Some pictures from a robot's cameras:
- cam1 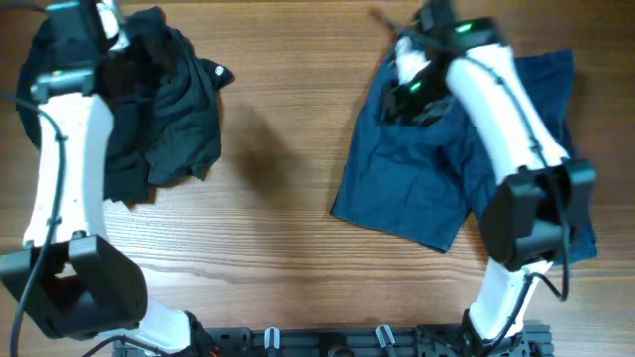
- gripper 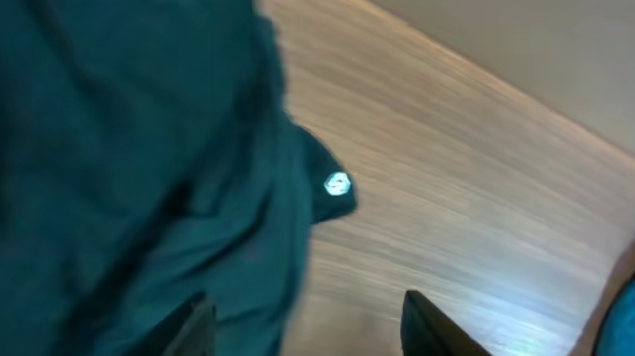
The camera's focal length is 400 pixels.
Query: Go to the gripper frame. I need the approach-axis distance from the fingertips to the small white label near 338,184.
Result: 214 mm from the fingertips.
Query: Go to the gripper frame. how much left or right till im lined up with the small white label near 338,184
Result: It's 21 mm to the right.
